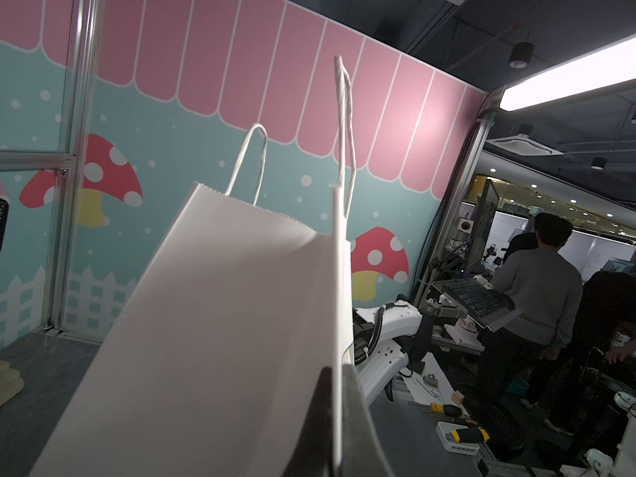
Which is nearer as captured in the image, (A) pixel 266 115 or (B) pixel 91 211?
(A) pixel 266 115

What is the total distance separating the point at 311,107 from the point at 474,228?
19.44 inches

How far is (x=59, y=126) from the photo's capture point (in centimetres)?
66.8

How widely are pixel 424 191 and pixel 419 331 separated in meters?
0.378

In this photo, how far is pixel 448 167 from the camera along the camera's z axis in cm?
75.1

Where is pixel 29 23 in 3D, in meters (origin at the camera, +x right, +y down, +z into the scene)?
(-0.566, -0.397, 0.548)

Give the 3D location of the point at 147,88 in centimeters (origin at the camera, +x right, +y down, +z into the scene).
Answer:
(-42.4, -35.4, 68.3)

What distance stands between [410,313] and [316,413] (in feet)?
1.833

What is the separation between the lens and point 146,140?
71.3cm

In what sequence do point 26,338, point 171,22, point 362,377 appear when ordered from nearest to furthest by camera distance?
point 362,377 < point 171,22 < point 26,338

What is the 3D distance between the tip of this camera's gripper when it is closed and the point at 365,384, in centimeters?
56.5

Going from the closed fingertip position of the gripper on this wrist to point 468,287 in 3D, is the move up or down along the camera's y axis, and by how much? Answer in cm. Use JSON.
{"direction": "down", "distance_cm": 9.9}

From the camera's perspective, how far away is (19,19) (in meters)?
0.531

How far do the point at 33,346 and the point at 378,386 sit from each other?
2.767 ft

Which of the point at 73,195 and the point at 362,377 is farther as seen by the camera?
the point at 73,195

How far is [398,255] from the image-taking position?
814 mm

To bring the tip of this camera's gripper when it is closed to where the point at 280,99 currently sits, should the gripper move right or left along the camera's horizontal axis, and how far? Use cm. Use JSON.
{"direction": "left", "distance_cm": 10.1}

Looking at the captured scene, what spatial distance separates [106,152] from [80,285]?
36.6 centimetres

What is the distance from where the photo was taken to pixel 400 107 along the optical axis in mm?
698

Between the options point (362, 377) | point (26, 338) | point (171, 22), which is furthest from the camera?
point (26, 338)

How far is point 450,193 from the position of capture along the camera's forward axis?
29.80 inches

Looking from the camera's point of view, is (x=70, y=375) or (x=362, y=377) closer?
(x=362, y=377)

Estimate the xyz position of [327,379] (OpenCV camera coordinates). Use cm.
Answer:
(0.3, 4.1, 8.3)

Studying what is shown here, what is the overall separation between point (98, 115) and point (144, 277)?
2.631 feet

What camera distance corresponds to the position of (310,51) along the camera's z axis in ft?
2.163

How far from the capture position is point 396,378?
96.0cm

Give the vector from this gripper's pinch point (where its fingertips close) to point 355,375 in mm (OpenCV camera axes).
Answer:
(7, -7, -10)
